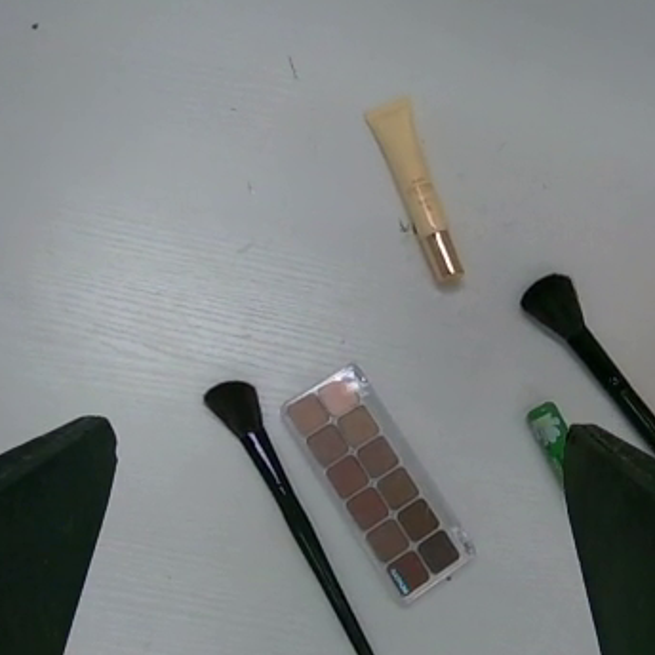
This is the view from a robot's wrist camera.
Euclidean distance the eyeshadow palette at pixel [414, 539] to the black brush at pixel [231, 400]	12.8 cm
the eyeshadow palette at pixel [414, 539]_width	5.1 cm
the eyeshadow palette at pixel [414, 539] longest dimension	12.8 cm
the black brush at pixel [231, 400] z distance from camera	41.7 cm
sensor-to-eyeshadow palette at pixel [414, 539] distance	41.6 cm
